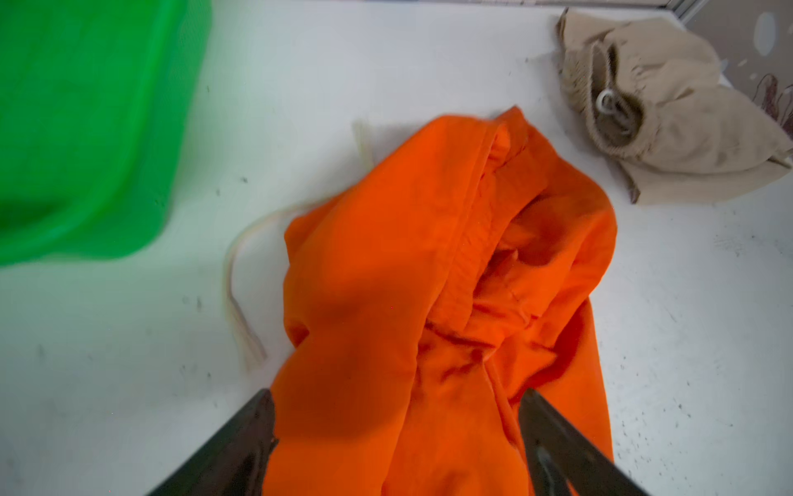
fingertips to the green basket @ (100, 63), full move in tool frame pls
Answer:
290 mm to the left, 113 mm up, 265 mm forward
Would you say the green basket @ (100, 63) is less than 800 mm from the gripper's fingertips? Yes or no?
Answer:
yes
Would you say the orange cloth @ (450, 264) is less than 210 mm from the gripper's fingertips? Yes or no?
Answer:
yes
